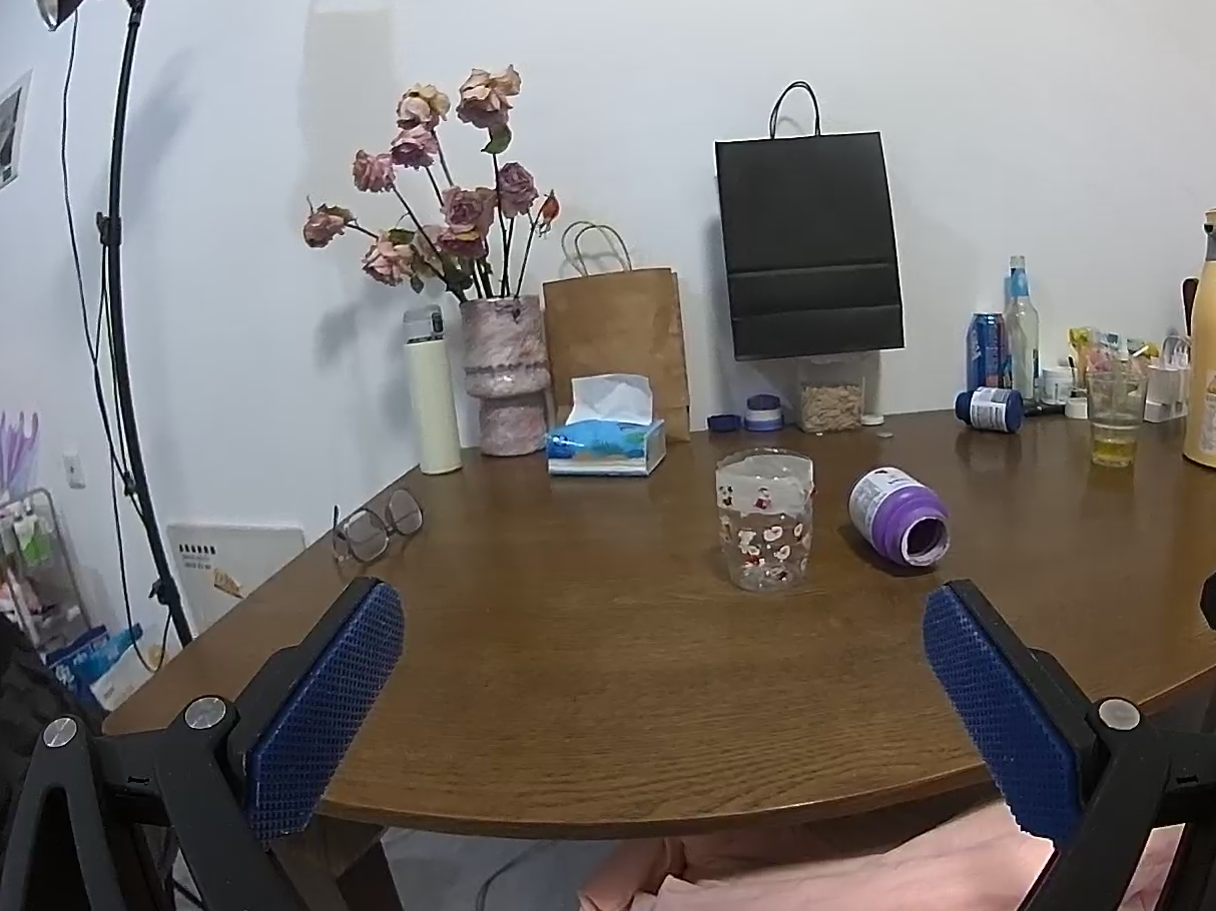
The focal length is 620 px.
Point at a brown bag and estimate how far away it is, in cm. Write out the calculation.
Location: (606, 323)
Edges: (547, 340), (681, 327)
Apparent size = sqrt((681 - 547)**2 + (340 - 327)**2) = 135 px
Actual size ~ 21.2 cm
Depth = focal length * actual size / apparent size = 620 * 21.2 / 135 = 97.4 cm
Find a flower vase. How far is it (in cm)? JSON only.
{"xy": [506, 350], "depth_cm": 88.4}
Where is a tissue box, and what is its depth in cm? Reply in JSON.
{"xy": [584, 445], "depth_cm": 77.0}
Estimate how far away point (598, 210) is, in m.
0.966
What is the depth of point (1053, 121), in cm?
91.7
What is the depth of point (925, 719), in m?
0.268
